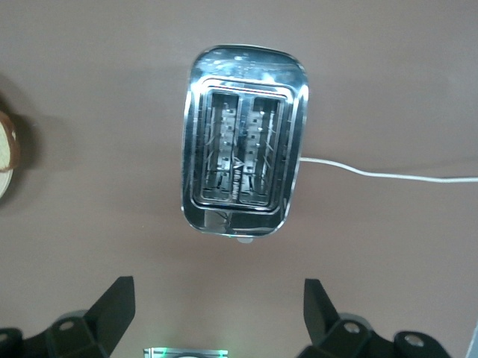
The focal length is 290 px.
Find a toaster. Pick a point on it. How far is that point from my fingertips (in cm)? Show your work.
Where the fingertips would meet: at (221, 285), depth ≈ 16.4 cm
Toaster: at (243, 175), depth ≈ 38.5 cm
Ahead = object depth - fingertip depth = 38.5 - 16.4 = 22.1 cm
Right of the fingertips ≈ 1.4 cm
Down from the fingertips ≈ -6.6 cm
Total distance = sqrt(ahead^2 + right^2 + down^2) = sqrt(22.1^2 + 1.4^2 + (-6.6)^2) = 23.1 cm
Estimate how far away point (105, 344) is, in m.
0.121
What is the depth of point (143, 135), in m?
0.546
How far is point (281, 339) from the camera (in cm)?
67.1
